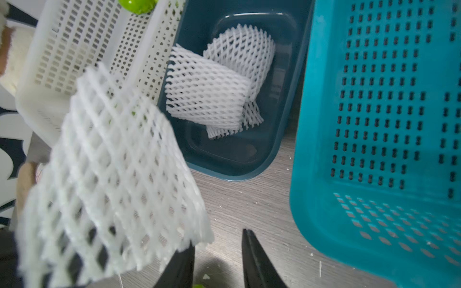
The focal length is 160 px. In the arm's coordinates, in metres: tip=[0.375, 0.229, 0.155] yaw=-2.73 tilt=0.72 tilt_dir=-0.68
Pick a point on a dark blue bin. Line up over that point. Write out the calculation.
Dark blue bin: at (234, 157)
Going straight down, the gripper lands at: (261, 201)
Error right in the picture ≈ -0.037 m
Error up in the picture ≈ 0.056 m
Picture right, in the arm's axes = (cos(yaw), sin(yaw)) = (cos(-2.73), sin(-2.73)) = (-0.916, -0.400)
Picture up, in the arm's axes = (-sin(yaw), cos(yaw)) = (0.400, -0.916)
Move = error right * picture right + error up * picture up = -0.037 * (-0.916, -0.400) + 0.056 * (0.400, -0.916) = (0.056, -0.036) m
Target = tip + move = (0.375, 0.229) + (0.056, -0.036) = (0.431, 0.193) m
Length of the move = sqrt(0.056^2 + (-0.036)^2) = 0.067 m
Lined up before moving (within 0.02 m)? 0.067 >= 0.02, so no
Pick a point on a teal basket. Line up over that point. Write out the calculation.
Teal basket: at (375, 197)
Going straight down, the gripper lands at: (261, 201)
Error right in the picture ≈ 0.120 m
Error up in the picture ≈ 0.013 m
Picture right, in the arm's axes = (cos(yaw), sin(yaw)) = (cos(-2.73), sin(-2.73)) = (-0.916, -0.400)
Picture up, in the arm's axes = (-sin(yaw), cos(yaw)) = (0.400, -0.916)
Move = error right * picture right + error up * picture up = 0.120 * (-0.916, -0.400) + 0.013 * (0.400, -0.916) = (-0.105, -0.060) m
Target = tip + move = (0.375, 0.229) + (-0.105, -0.060) = (0.270, 0.169) m
Length of the move = sqrt((-0.105)^2 + (-0.060)^2) = 0.121 m
Lined up before moving (within 0.02 m)? 0.121 >= 0.02, so no
